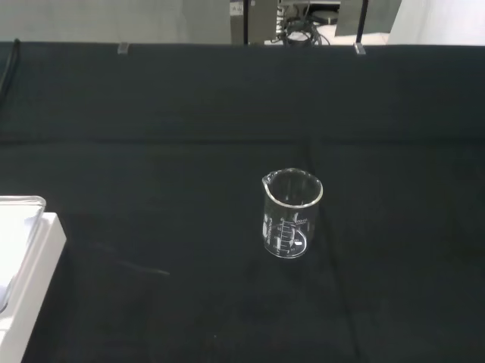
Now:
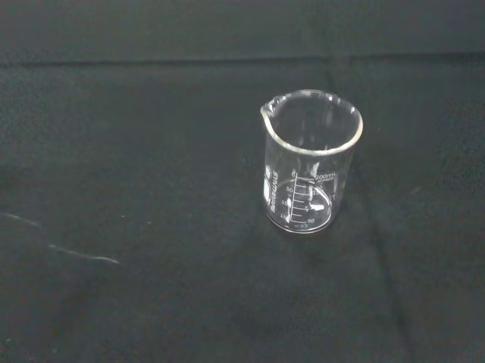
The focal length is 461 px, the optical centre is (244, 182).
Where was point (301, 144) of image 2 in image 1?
[287, 201]
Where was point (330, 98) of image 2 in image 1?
[304, 173]
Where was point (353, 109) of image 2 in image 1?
[318, 180]
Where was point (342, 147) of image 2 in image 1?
[311, 203]
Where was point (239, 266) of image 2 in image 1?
[246, 278]
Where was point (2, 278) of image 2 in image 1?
[94, 283]
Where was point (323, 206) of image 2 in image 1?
[300, 240]
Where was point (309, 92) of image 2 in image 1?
[291, 169]
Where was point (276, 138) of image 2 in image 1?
[272, 197]
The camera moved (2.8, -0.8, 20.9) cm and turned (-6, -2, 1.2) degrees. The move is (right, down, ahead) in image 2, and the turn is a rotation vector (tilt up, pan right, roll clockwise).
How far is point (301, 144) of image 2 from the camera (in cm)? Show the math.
Same point in image 1: (287, 201)
Lens distortion: small
Corrected for the turn = (287, 201) rotated by (6, 2, -1.2) degrees = (303, 152)
Parallax in y = 152 - 144 = 8 px, too small to triangulate
Estimated depth ≈ 37.0 cm
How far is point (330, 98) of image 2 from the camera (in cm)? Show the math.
Same point in image 1: (304, 173)
Lens distortion: small
Corrected for the turn = (304, 173) rotated by (6, 2, -1.2) degrees = (320, 123)
Parallax in y = 123 - 98 = 25 px
Pixels from centre = 123 - 182 = -59 px
Depth = (focal length · move down - pixels from centre · move ahead) / parallax = (461 · (-0.8) - (-59) · 20.9) / 25 = (-368.8 - (-1233.1)) / 25 = 864.3 / 25 = 34.6 cm
